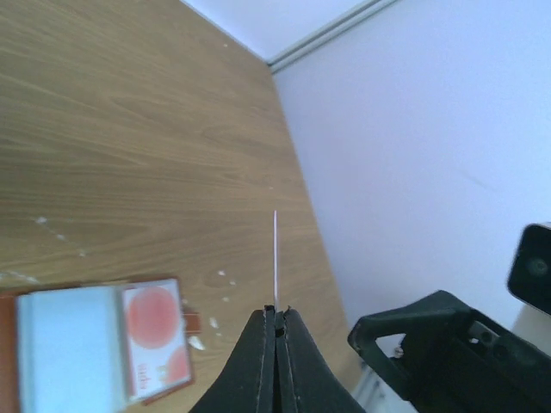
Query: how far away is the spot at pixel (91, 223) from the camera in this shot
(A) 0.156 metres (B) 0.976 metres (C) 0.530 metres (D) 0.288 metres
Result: (D)
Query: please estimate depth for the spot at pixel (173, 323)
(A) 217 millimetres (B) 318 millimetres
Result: (B)
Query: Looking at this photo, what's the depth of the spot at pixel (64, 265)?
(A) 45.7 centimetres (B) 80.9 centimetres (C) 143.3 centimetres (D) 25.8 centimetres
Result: (D)
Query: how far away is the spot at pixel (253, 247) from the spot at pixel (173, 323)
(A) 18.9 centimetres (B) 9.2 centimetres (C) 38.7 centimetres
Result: (A)
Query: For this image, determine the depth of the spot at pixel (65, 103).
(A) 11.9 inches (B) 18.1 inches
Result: (A)
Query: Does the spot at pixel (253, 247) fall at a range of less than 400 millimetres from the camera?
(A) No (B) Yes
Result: (A)
